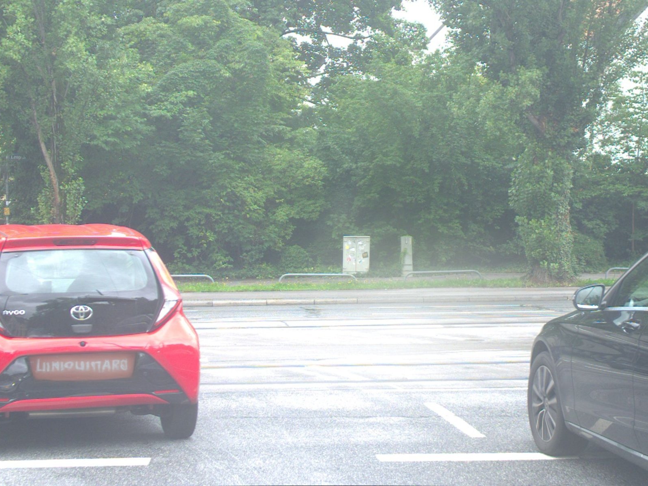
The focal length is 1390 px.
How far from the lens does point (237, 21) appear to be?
1545 inches

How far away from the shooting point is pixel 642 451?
695cm

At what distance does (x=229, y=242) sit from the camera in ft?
125

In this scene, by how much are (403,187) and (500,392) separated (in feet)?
87.2

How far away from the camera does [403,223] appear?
40.4 meters

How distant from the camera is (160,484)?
8058mm

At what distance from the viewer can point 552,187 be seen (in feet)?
103

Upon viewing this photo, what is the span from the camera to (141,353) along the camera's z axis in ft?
28.4

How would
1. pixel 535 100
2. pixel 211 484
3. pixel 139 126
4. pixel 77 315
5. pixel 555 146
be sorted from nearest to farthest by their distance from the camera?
pixel 211 484 < pixel 77 315 < pixel 535 100 < pixel 555 146 < pixel 139 126

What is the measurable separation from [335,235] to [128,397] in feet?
101

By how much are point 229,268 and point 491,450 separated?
29191 millimetres

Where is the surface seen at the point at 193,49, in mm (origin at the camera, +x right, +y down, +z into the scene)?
(-3673, -5426, 39119)

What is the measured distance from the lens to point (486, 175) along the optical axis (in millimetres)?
37818

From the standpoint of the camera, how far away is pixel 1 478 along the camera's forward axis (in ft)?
26.7

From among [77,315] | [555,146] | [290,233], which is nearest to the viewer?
[77,315]

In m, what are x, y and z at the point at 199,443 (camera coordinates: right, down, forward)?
(-0.79, 1.26, 8.82)

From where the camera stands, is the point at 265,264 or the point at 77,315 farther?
the point at 265,264

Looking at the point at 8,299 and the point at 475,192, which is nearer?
the point at 8,299

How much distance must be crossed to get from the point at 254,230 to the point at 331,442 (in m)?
28.5

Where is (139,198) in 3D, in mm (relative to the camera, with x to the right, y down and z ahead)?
(-4988, -1194, 37568)

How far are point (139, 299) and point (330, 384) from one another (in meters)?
4.02

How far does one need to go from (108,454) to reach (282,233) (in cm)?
2898

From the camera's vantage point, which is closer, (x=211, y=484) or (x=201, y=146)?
(x=211, y=484)
